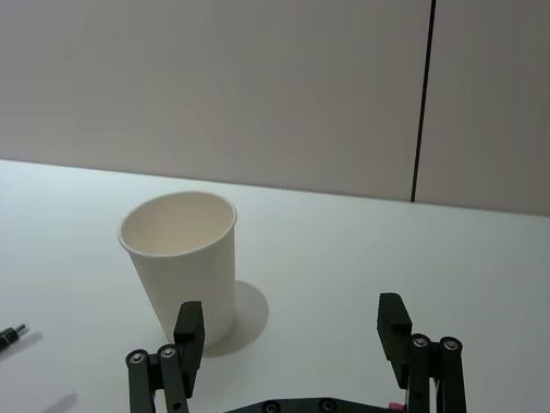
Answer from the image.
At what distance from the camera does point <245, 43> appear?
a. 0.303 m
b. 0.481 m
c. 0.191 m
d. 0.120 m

b

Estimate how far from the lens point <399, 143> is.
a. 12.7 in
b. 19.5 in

b

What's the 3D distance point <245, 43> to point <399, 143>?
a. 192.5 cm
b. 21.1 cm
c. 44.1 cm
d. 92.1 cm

b

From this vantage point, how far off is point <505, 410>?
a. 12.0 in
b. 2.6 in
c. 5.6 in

a

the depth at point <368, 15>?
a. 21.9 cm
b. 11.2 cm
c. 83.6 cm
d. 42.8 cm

d

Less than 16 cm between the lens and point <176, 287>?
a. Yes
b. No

b

